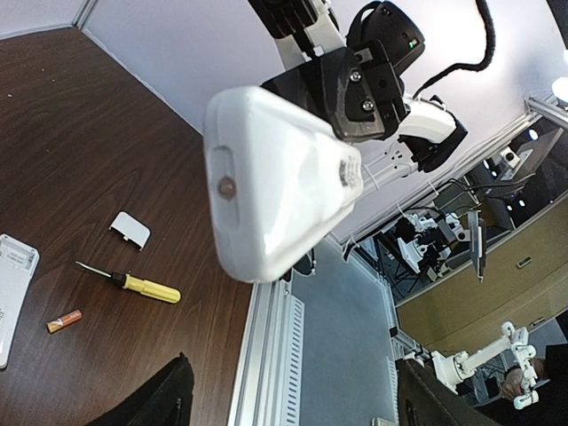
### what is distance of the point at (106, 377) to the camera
Estimated at 24.7 centimetres.

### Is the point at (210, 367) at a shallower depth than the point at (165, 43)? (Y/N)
Y

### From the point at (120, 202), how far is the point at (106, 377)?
It comes to 25.0 centimetres.

